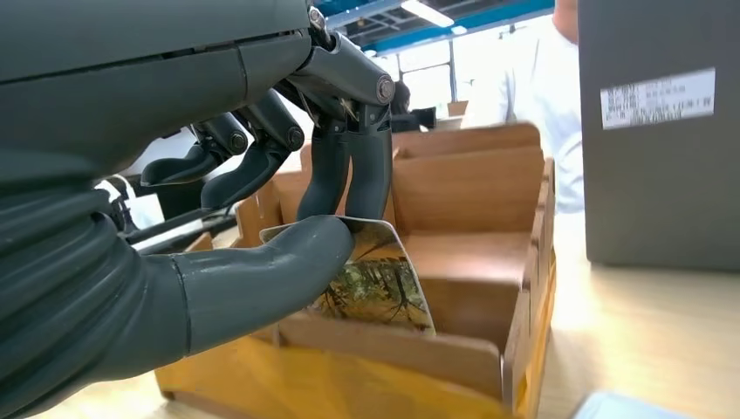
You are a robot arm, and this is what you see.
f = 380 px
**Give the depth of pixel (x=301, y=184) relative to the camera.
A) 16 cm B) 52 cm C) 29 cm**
C

